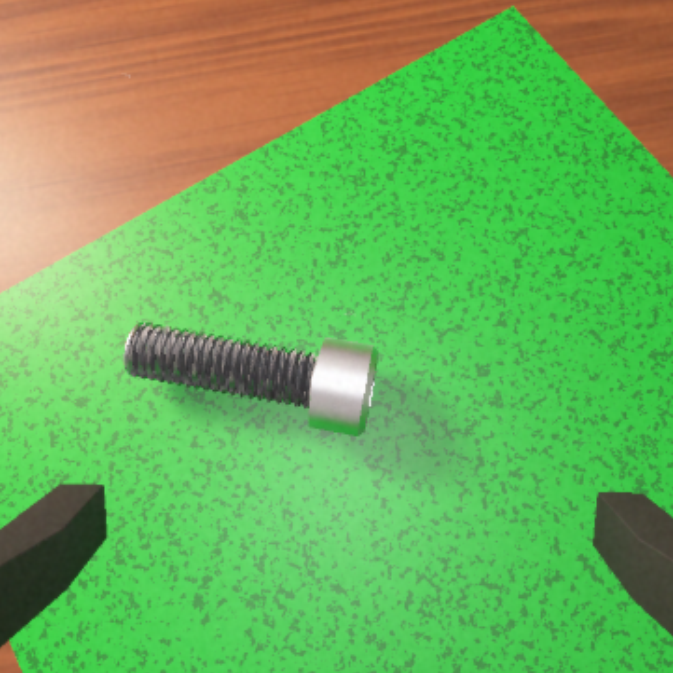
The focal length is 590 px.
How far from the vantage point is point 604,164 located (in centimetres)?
23.5

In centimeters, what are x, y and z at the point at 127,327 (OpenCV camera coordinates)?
(-7.9, -0.4, 22.5)

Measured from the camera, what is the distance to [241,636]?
7.67 inches

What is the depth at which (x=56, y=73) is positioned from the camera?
259 mm

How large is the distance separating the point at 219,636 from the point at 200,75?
0.221m

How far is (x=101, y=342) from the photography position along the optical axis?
8.82 inches

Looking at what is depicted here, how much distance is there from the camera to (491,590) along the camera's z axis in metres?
0.195

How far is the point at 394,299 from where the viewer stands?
0.223 m

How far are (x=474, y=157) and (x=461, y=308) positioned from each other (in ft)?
0.216

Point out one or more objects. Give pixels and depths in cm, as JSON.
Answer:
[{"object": "bolt", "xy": [261, 371], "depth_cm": 19.5}]

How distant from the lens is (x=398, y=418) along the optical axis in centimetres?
21.1

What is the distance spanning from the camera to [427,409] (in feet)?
0.695

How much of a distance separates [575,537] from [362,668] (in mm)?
82

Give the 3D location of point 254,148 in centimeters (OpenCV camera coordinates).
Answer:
(-3.4, -7.9, 24.4)
